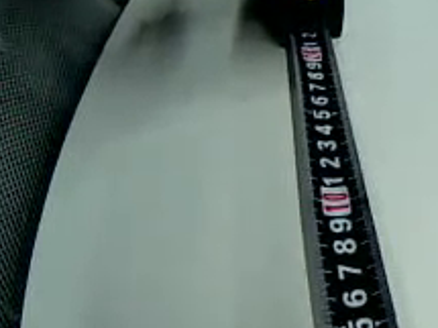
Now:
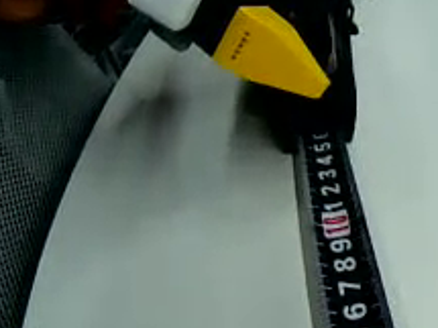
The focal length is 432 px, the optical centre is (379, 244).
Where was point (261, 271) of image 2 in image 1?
[264, 146]
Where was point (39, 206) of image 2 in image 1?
[55, 121]
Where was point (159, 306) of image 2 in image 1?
[173, 182]
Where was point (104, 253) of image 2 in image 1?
[121, 147]
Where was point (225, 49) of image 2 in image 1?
out of view
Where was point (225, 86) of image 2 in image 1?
[227, 6]
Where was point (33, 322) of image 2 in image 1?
[53, 215]
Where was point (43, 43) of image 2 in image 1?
out of view
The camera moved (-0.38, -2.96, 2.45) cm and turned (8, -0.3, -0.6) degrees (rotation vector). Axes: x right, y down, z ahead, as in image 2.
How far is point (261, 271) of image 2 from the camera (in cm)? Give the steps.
Same point in image 1: (264, 146)
Lens distortion: too large to triangulate
Depth ≈ 16.9 cm
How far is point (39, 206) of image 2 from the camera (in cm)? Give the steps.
Same point in image 1: (55, 121)
Lens distortion: too large to triangulate
Depth ≈ 20.5 cm
